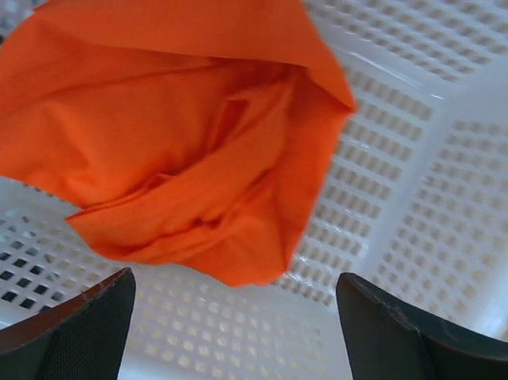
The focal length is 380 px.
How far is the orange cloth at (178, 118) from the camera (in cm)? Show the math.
Real size ≈ 20.2 cm
Edge pixels: (2, 46), (323, 178)
Size in the image = √((323 - 2)² + (178 - 46)²) = 347 px
Depth = focal length × real size / size in the image = 380 × 20.2 / 347 = 22.1 cm
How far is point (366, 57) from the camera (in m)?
0.256
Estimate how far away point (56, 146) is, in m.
0.204
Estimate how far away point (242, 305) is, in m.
0.280
